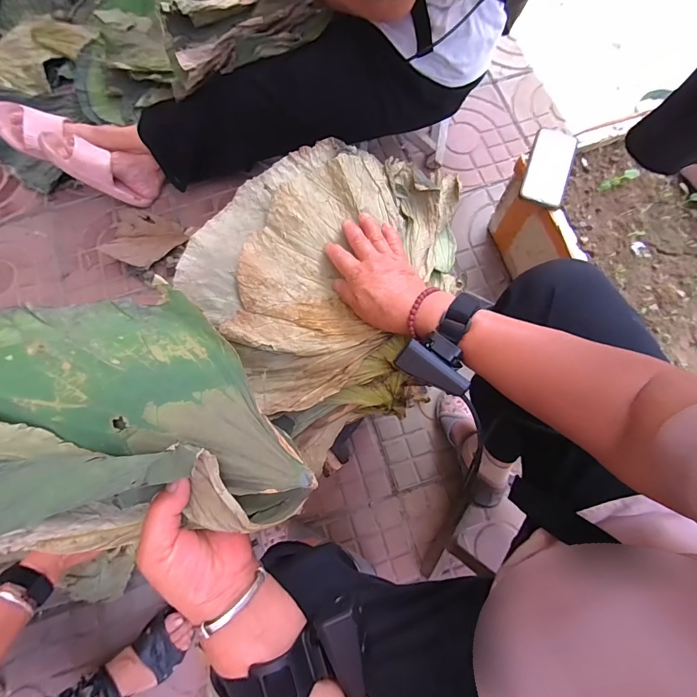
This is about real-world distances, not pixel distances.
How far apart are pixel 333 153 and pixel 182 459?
0.407 metres

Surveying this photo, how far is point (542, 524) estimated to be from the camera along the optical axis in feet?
1.239

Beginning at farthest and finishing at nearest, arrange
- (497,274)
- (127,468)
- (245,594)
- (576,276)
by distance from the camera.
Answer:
1. (497,274)
2. (576,276)
3. (245,594)
4. (127,468)

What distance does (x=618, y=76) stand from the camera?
42.41 inches

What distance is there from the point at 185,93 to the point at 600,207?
841mm

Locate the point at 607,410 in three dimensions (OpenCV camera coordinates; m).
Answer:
(0.197, 0.047, 0.282)

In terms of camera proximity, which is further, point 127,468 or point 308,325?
point 308,325

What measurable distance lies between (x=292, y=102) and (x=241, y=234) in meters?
0.448

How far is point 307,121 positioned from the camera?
767 mm

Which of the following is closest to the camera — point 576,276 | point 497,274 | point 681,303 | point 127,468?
point 127,468

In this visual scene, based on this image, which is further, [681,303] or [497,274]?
[497,274]

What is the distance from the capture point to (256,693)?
0.256m

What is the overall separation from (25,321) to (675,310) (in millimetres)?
900

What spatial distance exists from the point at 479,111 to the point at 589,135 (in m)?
0.393

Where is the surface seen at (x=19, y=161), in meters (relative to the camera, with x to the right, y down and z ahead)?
(-0.922, -0.525, 1.040)

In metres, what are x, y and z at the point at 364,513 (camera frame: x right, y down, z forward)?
(0.032, 0.337, 0.759)

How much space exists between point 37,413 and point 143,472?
0.098 m

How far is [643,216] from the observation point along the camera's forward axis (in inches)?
27.63

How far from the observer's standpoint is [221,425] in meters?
0.288

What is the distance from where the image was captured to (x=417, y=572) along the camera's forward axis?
727mm

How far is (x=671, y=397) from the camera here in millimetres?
255

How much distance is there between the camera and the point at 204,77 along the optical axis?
0.704 meters

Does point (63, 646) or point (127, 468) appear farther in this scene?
point (63, 646)
